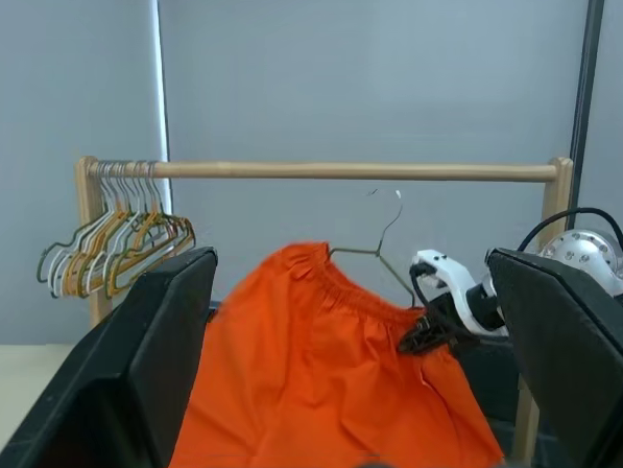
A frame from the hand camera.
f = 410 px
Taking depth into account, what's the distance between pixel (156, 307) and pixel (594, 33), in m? 1.386 meters
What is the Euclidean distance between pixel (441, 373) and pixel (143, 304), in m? 0.467 meters
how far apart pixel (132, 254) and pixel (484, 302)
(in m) 0.502 meters
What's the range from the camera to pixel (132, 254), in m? 0.628 meters
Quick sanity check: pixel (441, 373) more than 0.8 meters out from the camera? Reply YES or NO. NO
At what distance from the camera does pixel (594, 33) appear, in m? 1.082 meters
